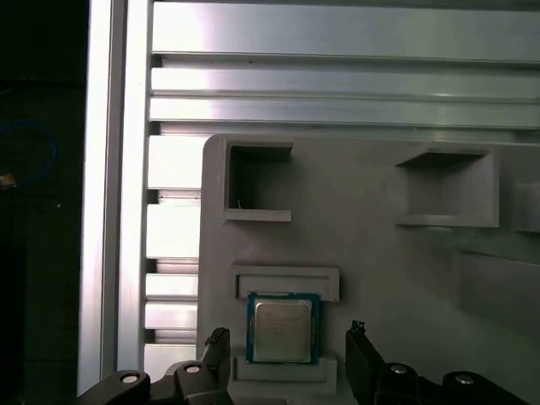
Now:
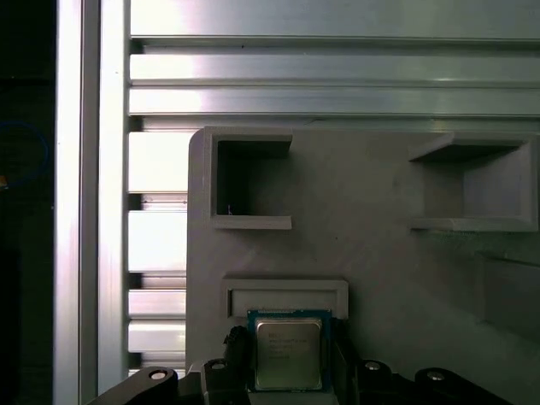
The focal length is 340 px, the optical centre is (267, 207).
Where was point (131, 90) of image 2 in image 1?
[152, 99]
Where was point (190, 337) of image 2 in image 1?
[201, 317]
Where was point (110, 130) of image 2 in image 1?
[133, 133]
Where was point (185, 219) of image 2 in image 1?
[199, 212]
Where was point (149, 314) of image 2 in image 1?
[164, 295]
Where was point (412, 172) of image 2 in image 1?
[397, 175]
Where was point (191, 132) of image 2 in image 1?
[205, 136]
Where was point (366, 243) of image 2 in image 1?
[356, 236]
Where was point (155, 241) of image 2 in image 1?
[171, 232]
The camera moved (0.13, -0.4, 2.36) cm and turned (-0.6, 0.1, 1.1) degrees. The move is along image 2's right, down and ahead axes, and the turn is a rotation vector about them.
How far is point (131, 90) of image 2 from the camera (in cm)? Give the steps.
In image 1: (152, 99)
Lens distortion: small
Corrected for the turn = (152, 99) rotated by (0.6, -0.1, -1.1) degrees = (149, 97)
Parallax in x = 149 − 131 = 18 px
Pixels from centre = 149 − 267 = -118 px
Depth = (focal length × move right − pixels from centre × move ahead) ÷ parallax = (340 × 0.13 − (-118) × 2.36) ÷ 18 = (44.2 − (-278.48)) ÷ 18 = 322.68 ÷ 18 = 17.9 cm
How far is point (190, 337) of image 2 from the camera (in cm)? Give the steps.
In image 1: (201, 317)
Lens distortion: small
Corrected for the turn = (201, 317) rotated by (0.6, -0.1, -1.1) degrees = (203, 314)
Parallax in y = 314 − 337 = -23 px
Pixels from centre = 314 − 207 = 107 px
Depth = (focal length × move down − pixels from centre × move ahead) ÷ parallax = (340 × (-0.4) − 107 × 2.36) ÷ (-23) = (-136 − 252.52) ÷ (-23) = -388.52 ÷ (-23) = 16.9 cm
